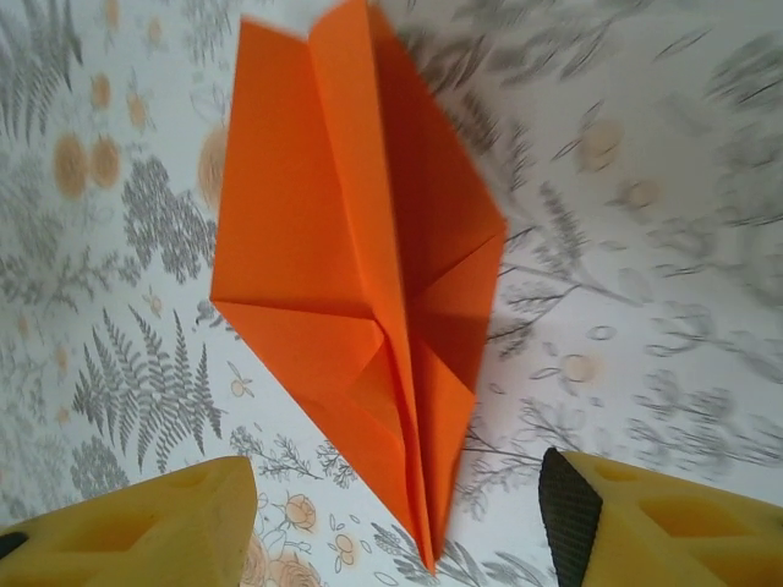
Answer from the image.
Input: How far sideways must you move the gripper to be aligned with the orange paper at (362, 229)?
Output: 1.1 centimetres to the left
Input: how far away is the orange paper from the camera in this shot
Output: 16.0 centimetres
